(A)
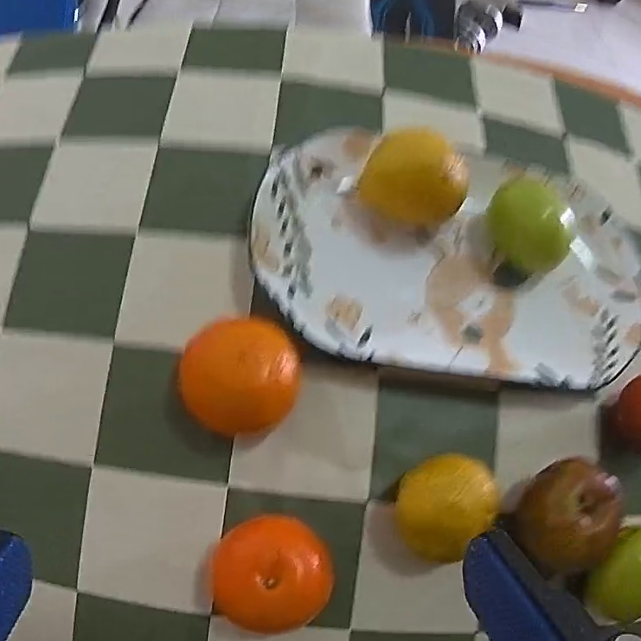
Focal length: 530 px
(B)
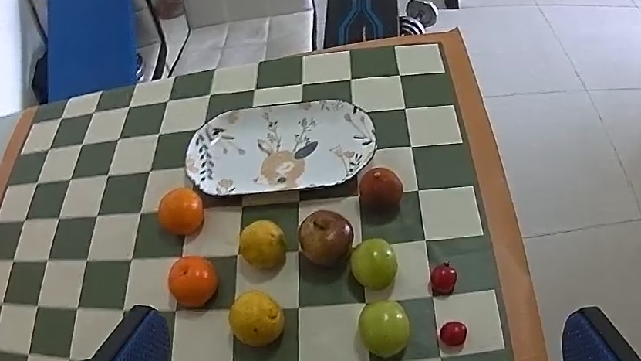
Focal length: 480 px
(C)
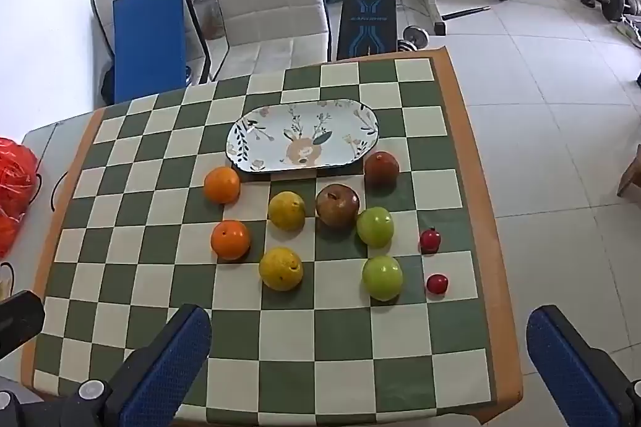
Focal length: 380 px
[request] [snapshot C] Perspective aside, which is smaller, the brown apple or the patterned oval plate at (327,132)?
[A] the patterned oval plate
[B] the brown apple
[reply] [B]
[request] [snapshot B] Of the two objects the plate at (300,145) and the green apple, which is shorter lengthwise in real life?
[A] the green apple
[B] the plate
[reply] [A]
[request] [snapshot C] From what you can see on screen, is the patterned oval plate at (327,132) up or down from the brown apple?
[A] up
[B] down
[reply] [A]
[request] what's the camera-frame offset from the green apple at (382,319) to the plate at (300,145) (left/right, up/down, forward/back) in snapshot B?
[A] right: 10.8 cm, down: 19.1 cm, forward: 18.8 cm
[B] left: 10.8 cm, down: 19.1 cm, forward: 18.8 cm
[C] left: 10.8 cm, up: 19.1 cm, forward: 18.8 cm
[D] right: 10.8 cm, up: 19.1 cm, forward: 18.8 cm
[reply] [C]
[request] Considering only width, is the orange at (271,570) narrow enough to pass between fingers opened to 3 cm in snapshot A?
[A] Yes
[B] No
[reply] [B]
